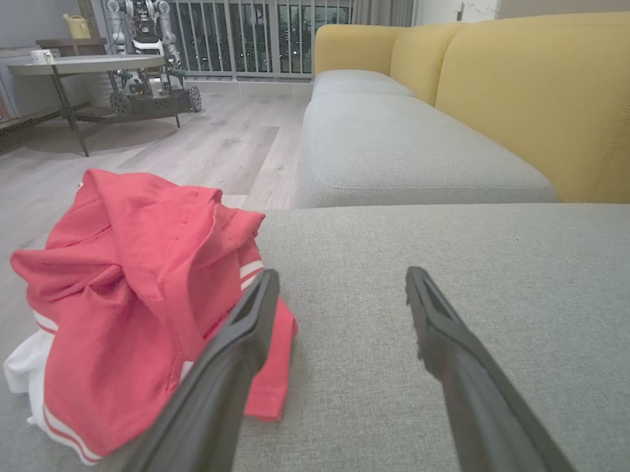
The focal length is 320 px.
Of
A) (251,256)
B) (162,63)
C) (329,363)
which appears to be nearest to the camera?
(329,363)

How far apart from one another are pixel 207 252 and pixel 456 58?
1.52m

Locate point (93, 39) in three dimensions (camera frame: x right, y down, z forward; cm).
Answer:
(-167.2, -149.3, 253.1)

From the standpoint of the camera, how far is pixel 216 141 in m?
2.09

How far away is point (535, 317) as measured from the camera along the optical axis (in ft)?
0.85

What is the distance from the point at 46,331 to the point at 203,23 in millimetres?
4189

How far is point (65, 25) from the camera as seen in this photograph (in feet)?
8.65

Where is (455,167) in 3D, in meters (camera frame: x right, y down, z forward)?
(0.300, -0.147, 0.668)

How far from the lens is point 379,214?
0.45 m

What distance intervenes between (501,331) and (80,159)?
2.14m

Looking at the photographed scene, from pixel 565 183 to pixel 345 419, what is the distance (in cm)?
75.9

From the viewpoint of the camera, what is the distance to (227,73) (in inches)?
149.53

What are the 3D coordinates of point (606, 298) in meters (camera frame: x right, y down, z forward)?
(0.278, 0.060, 0.275)

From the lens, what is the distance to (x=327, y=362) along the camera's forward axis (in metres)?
0.23

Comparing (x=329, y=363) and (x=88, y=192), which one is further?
(x=88, y=192)

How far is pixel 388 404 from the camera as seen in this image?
0.21m

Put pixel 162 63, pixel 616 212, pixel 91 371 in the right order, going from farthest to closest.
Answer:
pixel 162 63
pixel 616 212
pixel 91 371

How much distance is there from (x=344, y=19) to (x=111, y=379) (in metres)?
4.07

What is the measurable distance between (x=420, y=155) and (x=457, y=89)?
0.80 m

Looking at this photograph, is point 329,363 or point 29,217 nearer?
point 329,363

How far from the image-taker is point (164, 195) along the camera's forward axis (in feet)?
0.87

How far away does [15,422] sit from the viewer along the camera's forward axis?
21.9cm

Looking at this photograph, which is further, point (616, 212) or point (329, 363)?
point (616, 212)
